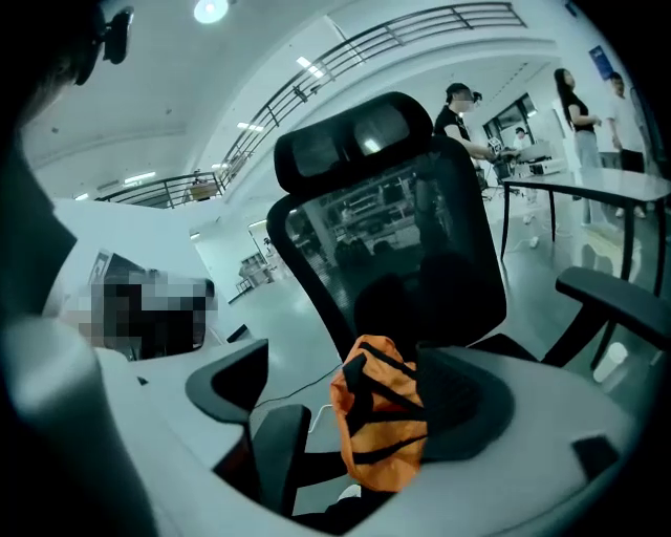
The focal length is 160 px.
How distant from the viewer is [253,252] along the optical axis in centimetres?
590.2

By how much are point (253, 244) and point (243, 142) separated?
3.89 metres

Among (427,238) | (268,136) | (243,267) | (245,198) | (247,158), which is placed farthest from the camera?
(243,267)

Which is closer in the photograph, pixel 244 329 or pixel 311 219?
pixel 311 219

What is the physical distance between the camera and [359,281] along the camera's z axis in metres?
0.37

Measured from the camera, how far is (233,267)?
501.0 cm

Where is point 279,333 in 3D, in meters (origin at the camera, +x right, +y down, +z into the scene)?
(-0.793, 0.947, 2.050)

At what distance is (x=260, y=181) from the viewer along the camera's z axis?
10.699ft

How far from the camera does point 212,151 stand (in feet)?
15.00

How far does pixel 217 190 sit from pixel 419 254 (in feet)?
18.63

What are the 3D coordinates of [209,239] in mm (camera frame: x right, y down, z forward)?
(-4203, -854, 4396)

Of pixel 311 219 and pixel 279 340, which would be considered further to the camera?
pixel 279 340

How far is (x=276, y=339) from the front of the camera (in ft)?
6.28

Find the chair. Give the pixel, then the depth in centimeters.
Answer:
(404, 241), 34.4 centimeters

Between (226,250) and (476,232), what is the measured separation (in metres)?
6.25

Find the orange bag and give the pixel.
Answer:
[382,419]

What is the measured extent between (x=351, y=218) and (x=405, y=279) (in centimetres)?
19.0

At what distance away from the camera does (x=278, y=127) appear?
7.227ft

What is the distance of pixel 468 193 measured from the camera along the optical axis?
0.28 metres
